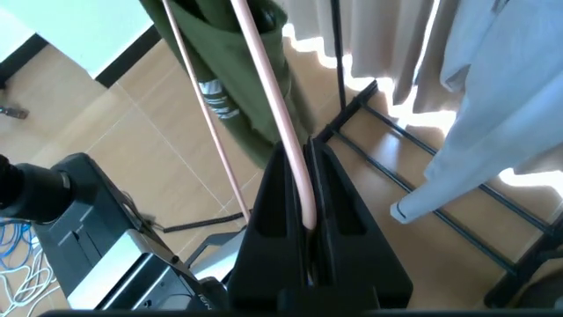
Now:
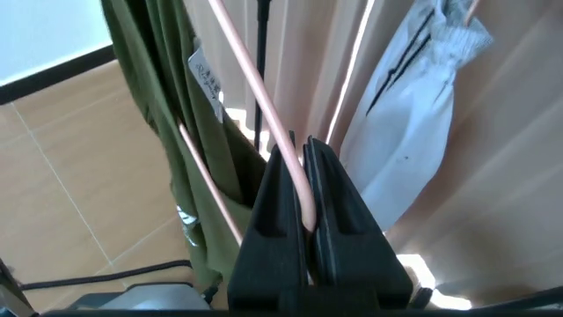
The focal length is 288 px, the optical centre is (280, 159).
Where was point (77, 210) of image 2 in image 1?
[187, 165]
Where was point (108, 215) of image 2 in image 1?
[212, 166]
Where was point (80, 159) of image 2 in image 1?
[178, 120]
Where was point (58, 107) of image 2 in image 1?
[150, 77]
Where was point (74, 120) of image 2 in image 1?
[165, 85]
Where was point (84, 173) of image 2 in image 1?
[185, 132]
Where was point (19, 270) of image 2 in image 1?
[159, 217]
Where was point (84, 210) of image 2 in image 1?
[192, 164]
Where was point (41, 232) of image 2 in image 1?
[166, 187]
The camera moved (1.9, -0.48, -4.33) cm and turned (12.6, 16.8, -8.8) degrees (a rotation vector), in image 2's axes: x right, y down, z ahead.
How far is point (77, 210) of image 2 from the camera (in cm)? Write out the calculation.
In image 1: (187, 165)
Lens distortion: small
Without the rotation = (187, 165) rotated by (-12.6, -16.8, 8.8) degrees = (71, 211)
Parallax in x = 71 − 77 = -6 px, too small to triangulate
Depth ≈ 111.4 cm
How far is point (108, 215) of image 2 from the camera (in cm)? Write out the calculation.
In image 1: (212, 166)
Lens distortion: small
Without the rotation = (212, 166) rotated by (-12.6, -16.8, 8.8) degrees = (104, 216)
Parallax in x = 104 − 108 = -4 px, too small to triangulate
Depth ≈ 110.7 cm
